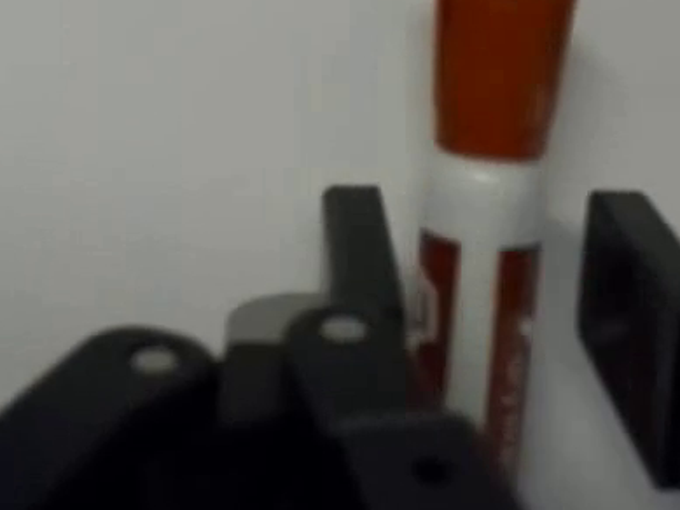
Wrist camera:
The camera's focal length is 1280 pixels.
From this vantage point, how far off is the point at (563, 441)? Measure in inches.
7.8
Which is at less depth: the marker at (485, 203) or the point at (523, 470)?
marker at (485, 203)
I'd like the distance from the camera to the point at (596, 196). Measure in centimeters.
16.7
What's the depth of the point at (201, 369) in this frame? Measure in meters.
0.121
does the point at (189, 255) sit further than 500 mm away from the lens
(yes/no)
no
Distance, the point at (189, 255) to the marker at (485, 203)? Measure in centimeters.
4.9
